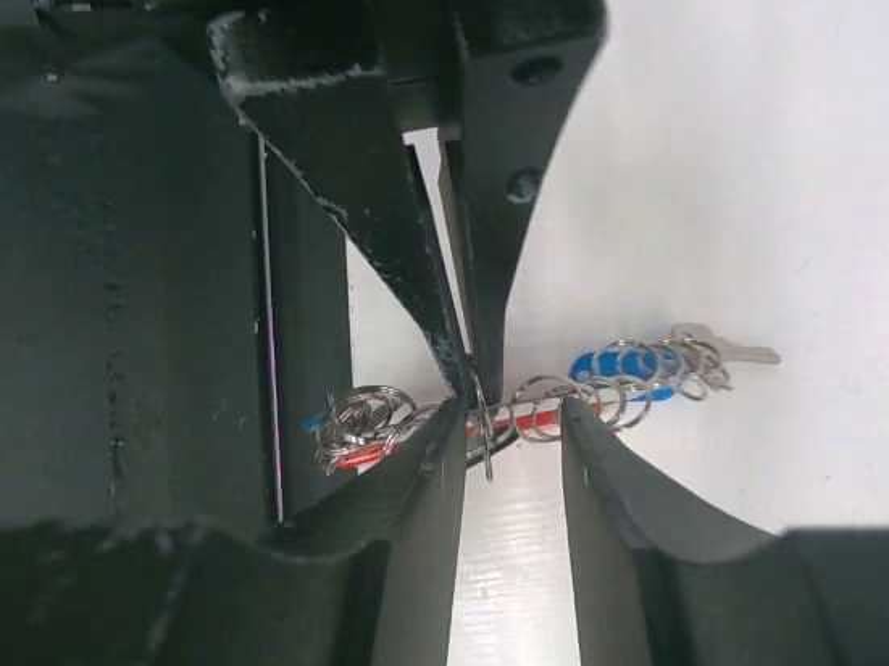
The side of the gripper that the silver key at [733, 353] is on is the right.
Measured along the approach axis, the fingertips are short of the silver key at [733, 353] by 0.099 m.
